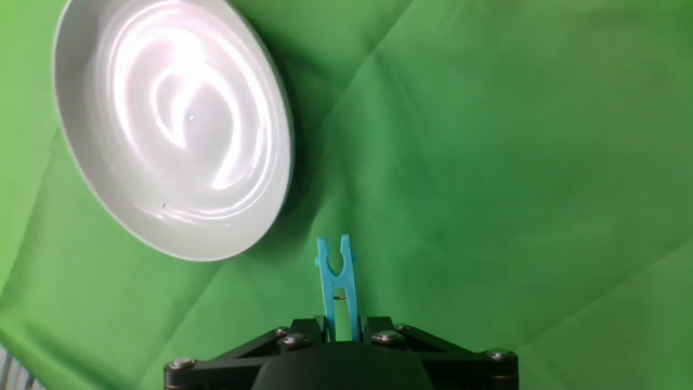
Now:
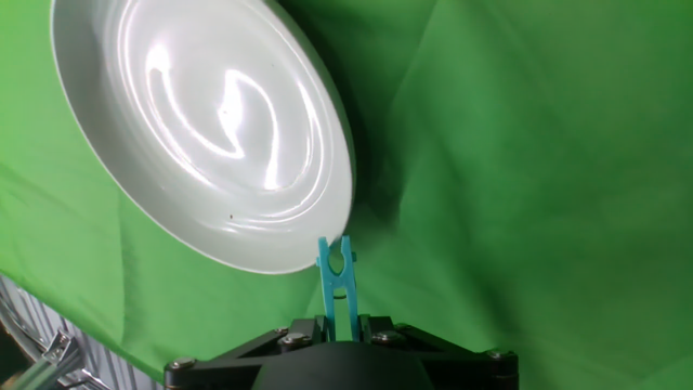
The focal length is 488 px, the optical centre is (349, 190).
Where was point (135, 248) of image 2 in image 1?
[49, 215]
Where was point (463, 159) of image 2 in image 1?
[361, 187]
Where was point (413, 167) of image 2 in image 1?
[324, 186]
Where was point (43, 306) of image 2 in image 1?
out of view
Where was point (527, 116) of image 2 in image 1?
[409, 165]
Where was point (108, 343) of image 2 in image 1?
out of view
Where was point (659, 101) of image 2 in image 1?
[489, 173]
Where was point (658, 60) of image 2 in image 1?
[491, 146]
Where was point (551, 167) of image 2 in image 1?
[418, 205]
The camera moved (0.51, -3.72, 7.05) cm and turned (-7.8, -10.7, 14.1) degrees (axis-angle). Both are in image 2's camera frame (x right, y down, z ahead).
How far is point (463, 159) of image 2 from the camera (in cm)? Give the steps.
In image 1: (361, 187)
Lens distortion: small
Without the rotation = (361, 187) rotated by (7.8, 10.7, -14.1) degrees = (444, 105)
Parallax in y = 105 - 159 = -54 px
Pixels from centre = 105 - 190 = -85 px
Depth = (focal length * move down - pixels from centre * move ahead) / parallax = (488 * (-3.72) - (-85) * 7.05) / (-54) = (-1815.36 - (-599.25)) / (-54) = -1216.11 / (-54) = 22.5 cm
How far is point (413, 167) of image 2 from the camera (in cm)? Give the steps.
In image 1: (324, 186)
Lens distortion: small
Without the rotation = (324, 186) rotated by (7.8, 10.7, -14.1) degrees = (406, 114)
Parallax in y = 114 - 167 = -53 px
Pixels from centre = 114 - 190 = -76 px
Depth = (focal length * move down - pixels from centre * move ahead) / parallax = (488 * (-3.72) - (-76) * 7.05) / (-53) = (-1815.36 - (-535.8)) / (-53) = -1279.56 / (-53) = 24.1 cm
